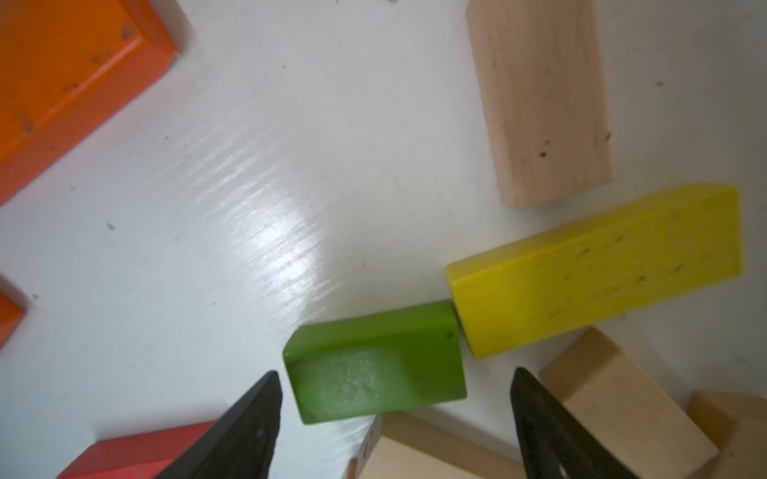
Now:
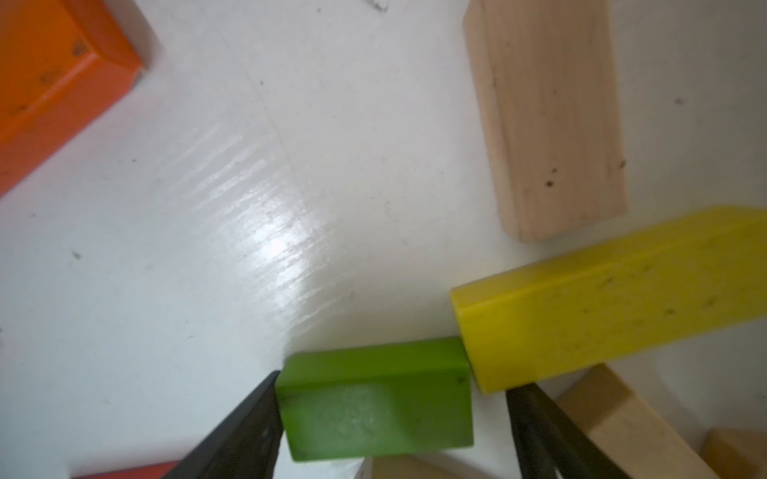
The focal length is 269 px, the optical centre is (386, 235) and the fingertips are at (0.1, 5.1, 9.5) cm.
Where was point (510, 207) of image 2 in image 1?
[509, 177]
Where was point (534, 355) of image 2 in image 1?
[520, 320]
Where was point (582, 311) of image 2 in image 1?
[563, 279]
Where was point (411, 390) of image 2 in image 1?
[408, 348]
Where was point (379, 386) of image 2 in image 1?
[378, 347]
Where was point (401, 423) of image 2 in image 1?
[398, 380]
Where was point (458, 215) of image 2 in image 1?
[461, 188]
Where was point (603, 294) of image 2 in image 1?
[581, 264]
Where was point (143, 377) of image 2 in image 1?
[168, 343]
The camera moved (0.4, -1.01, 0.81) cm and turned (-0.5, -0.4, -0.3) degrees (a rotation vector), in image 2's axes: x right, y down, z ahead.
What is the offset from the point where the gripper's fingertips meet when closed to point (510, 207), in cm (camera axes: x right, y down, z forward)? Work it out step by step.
Match in image 1: (509, 177)
Lens distortion: small, but non-square pixels can throw off triangulation
Estimated depth ≈ 7.6 cm
Right of the camera = (x − centre x) × depth / focal length = (510 − 386) × 7.6 / 269 = 3.5 cm
Down from the camera = (y − centre y) × depth / focal length = (207 − 235) × 7.6 / 269 = -0.8 cm
From the fingertips = (right, down, depth) − fingertips = (3.5, -0.8, 7.6) − (0.1, 5.1, 9.5) = (3.4, -5.9, -1.9) cm
Between the fingers? no
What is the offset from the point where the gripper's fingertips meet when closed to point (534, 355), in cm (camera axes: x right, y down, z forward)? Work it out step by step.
Match in image 1: (520, 320)
Lens distortion: small
With the camera's turn undone = (520, 320) rotated by (0.5, 0.4, 0.3) degrees = (522, 318)
Disparity in y = 318 − 355 = -37 px
Pixels from centre = 318 − 235 = 83 px
Depth = (focal length × move down − pixels from centre × move ahead) / disparity = (269 × (-1.01) − 83 × 0.81) / (-37) = (-271.69 − 67.23) / (-37) = -338.92 / (-37) = 9.2 cm
Right of the camera ≈ 5.0 cm
Down from the camera ≈ 3.8 cm
From the fingertips = (right, down, depth) − fingertips = (5.0, 3.8, 9.2) − (0.1, 5.1, 9.5) = (4.9, -1.3, -0.3) cm
Between the fingers? maybe
